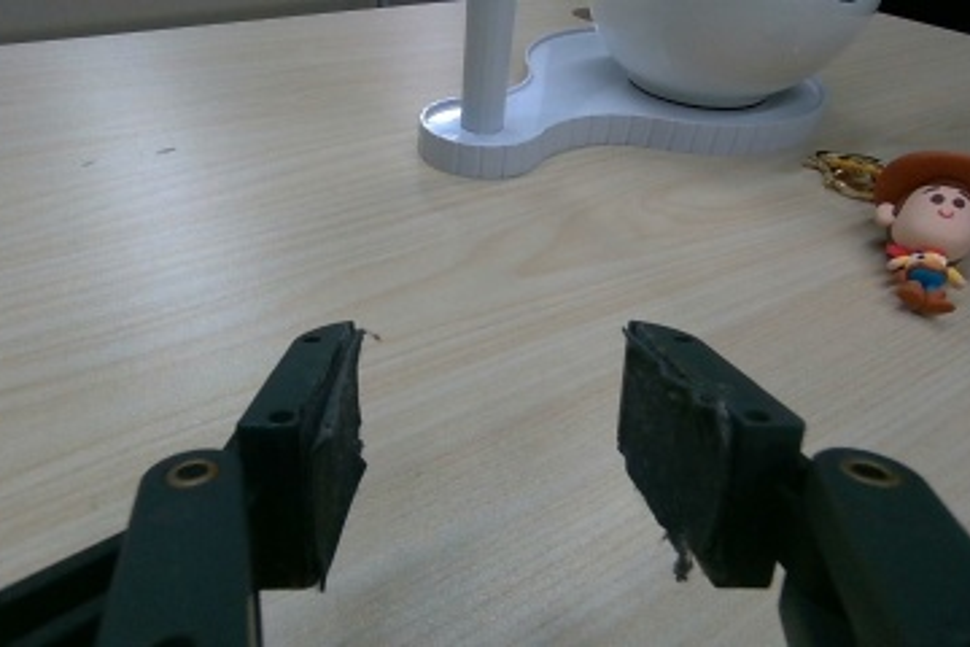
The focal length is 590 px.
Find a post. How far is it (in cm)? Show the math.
Position in the image: (486, 60)
Endpoints: (465, 64), (508, 67)
Size in pixels = sqrt((508 - 465)**2 + (67 - 64)**2) = 43 px
Real size ~ 1.8 cm
Distance from the camera = focal length * real size / size in pixels = 590 * 1.8 / 43 = 24.7 cm
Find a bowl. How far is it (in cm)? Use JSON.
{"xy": [726, 44], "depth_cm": 25.3}
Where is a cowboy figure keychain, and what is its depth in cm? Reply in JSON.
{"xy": [939, 222], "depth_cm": 20.4}
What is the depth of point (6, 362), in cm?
16.3
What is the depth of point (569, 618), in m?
0.12
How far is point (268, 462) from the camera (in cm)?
7.1
